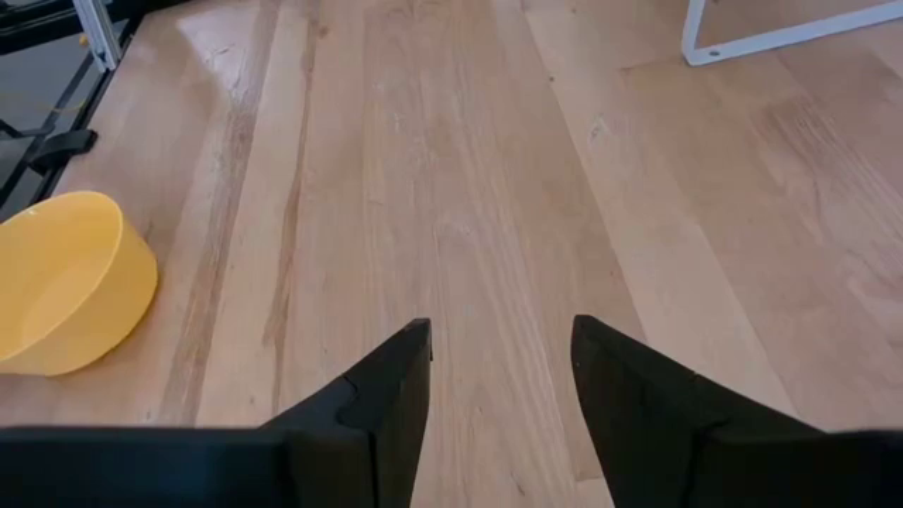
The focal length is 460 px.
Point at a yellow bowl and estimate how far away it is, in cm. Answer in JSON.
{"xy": [76, 256], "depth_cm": 31.5}
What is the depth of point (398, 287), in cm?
25.9
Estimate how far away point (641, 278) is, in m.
0.231
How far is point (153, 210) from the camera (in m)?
0.344
